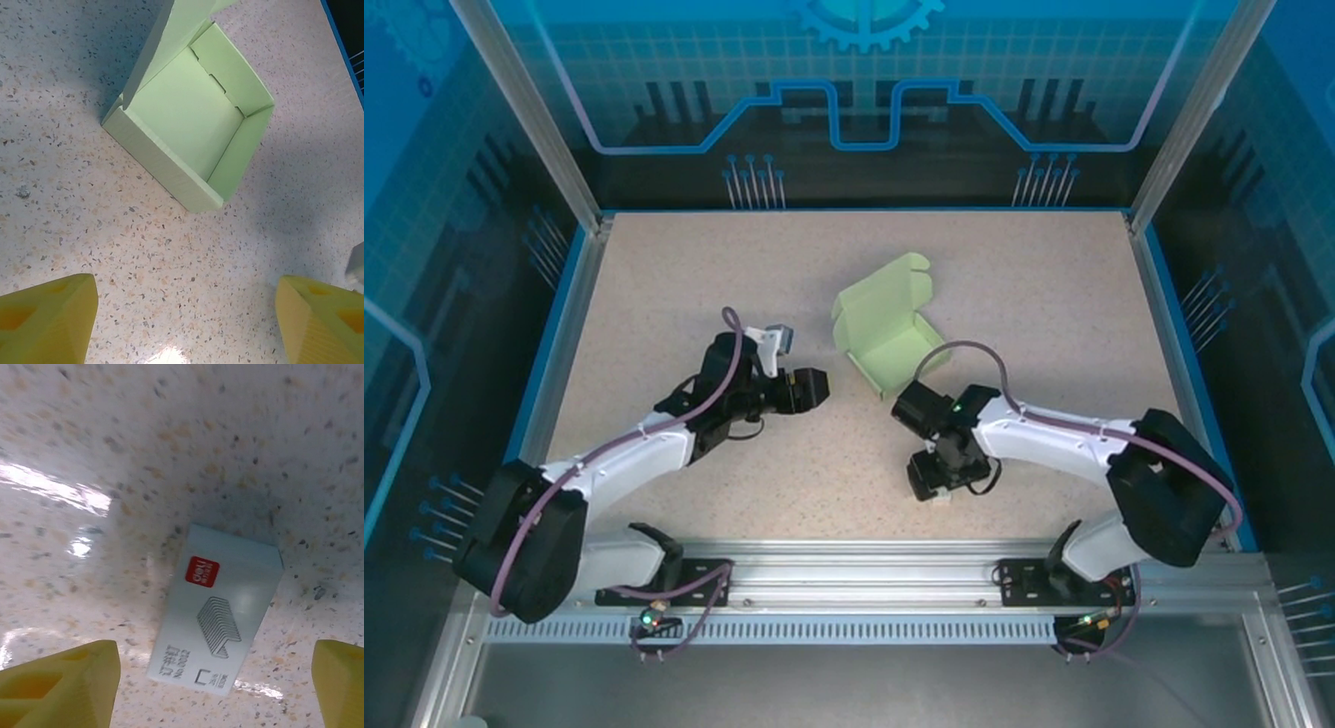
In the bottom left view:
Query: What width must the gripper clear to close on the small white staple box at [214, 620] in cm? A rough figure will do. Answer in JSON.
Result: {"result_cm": 3}
